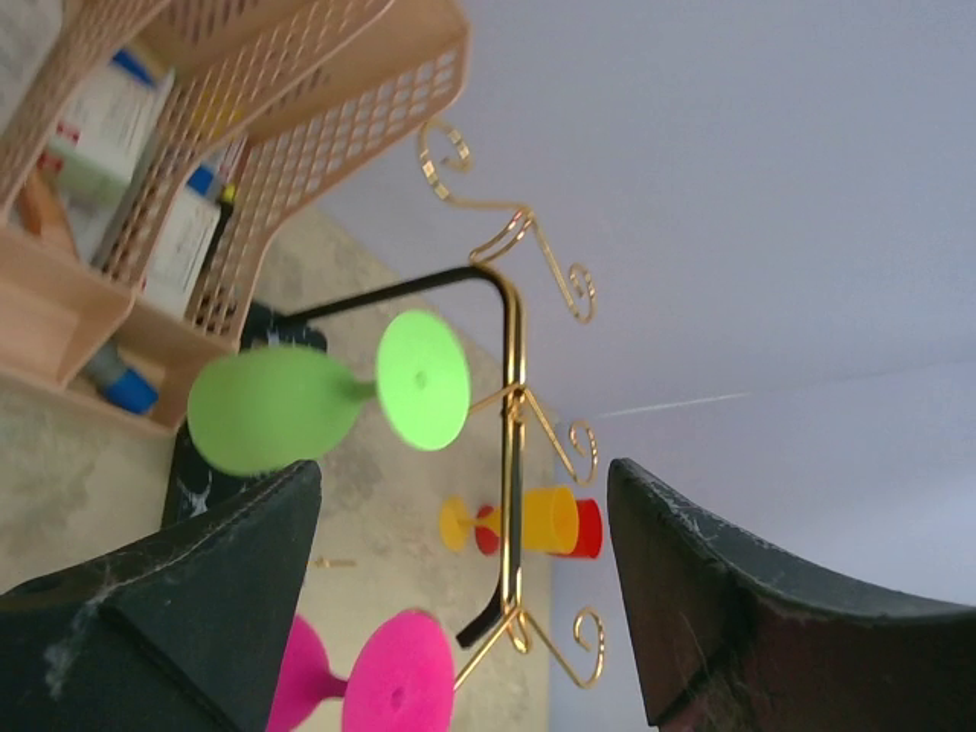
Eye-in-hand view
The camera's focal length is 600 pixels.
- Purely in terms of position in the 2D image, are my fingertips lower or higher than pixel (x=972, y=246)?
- lower
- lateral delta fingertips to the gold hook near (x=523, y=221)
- right: 32 mm
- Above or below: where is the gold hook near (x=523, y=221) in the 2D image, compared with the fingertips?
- above
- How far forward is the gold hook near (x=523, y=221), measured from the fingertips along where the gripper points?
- approx. 319 mm
